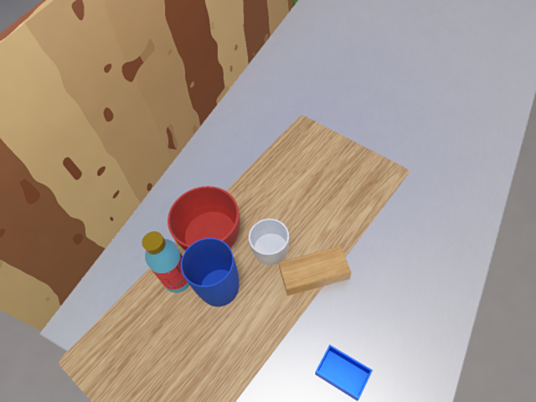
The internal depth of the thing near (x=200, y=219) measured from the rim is 62 mm.
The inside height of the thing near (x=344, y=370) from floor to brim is 24 mm.
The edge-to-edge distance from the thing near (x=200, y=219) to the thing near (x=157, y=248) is 11 mm.
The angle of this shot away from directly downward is 33 degrees.
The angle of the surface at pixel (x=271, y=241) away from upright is 90 degrees.
